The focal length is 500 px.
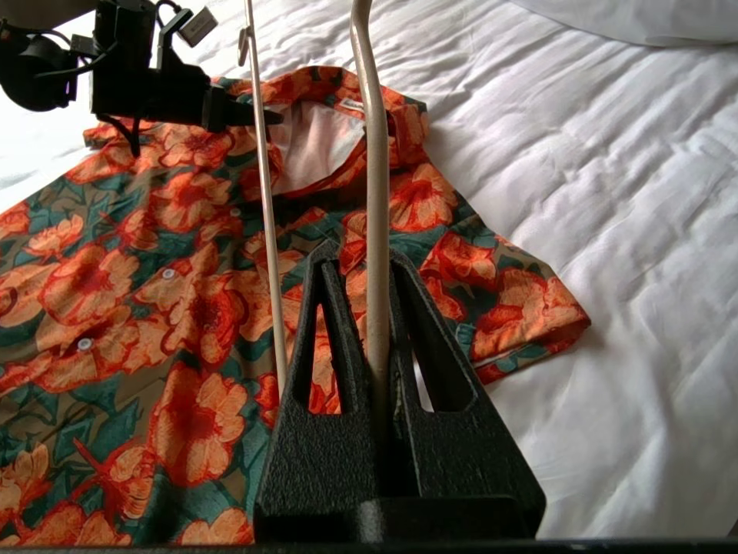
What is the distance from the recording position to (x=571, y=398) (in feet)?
1.393

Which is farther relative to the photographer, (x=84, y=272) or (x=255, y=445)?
(x=84, y=272)

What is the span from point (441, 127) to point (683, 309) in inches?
13.50

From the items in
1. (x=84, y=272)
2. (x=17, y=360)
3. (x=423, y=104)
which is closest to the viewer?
(x=17, y=360)

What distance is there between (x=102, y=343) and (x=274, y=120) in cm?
33.8

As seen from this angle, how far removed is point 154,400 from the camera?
41.6 cm

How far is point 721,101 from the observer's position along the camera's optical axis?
663 mm

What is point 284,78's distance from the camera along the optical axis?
63.8cm

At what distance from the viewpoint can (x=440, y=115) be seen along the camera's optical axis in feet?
2.180

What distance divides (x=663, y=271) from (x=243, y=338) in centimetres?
41.1

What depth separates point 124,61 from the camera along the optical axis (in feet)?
1.535

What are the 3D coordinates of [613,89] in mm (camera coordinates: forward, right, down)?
(686, 323, -250)

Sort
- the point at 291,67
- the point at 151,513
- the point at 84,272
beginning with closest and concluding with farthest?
the point at 151,513
the point at 84,272
the point at 291,67

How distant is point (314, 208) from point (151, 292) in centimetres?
19.5

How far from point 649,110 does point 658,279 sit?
0.908 ft

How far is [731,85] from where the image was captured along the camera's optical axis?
0.681 m

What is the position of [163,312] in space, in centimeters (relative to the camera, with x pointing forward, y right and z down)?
(47.3, -20.5, 3.5)

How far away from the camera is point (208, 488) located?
1.207 ft

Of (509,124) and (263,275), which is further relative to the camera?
(509,124)

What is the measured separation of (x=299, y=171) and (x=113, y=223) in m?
0.227

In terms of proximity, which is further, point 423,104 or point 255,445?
point 423,104

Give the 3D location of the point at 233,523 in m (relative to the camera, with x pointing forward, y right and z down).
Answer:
(0.348, -0.099, 0.178)

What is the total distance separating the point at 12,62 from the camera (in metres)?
0.432
